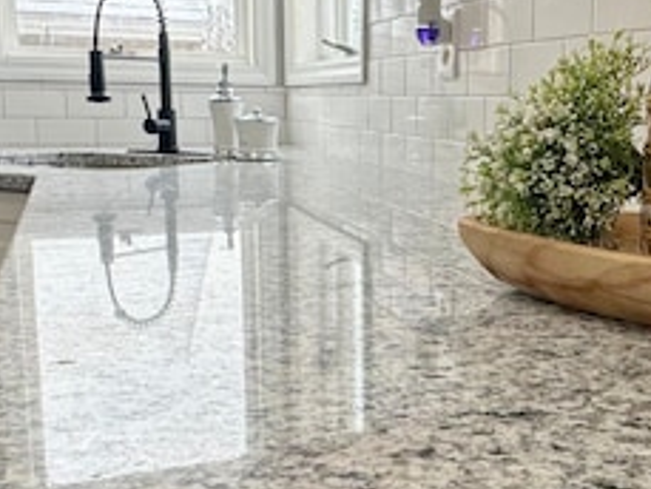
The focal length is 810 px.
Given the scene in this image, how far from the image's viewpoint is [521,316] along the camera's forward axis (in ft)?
2.11

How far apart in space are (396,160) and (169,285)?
45.0 inches

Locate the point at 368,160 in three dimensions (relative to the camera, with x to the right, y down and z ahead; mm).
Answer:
(120, -210, 2063)

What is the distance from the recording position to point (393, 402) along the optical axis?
0.47m

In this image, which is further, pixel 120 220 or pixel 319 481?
pixel 120 220

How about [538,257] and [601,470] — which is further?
[538,257]

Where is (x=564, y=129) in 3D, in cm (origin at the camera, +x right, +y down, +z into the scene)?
(20, -10, 65)

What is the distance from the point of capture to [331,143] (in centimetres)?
237

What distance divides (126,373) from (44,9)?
2407 mm

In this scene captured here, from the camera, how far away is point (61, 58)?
269 centimetres

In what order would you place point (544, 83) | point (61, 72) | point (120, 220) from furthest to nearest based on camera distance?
point (61, 72)
point (120, 220)
point (544, 83)

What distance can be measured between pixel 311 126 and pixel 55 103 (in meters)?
0.78

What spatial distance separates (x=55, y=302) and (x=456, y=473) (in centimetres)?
45

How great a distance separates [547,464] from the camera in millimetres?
374

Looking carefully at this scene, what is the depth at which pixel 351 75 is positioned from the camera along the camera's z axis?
7.04 feet

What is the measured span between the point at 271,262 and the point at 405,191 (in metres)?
0.66

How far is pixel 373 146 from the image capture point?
2023 mm

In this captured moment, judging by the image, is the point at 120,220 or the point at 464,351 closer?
the point at 464,351

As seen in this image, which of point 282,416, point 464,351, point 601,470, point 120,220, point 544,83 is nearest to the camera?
point 601,470

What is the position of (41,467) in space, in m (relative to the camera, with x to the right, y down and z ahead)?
(-0.12, 0.10, 0.41)

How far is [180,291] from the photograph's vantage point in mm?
758

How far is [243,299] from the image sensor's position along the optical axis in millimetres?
724

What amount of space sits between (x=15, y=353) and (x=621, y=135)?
479mm
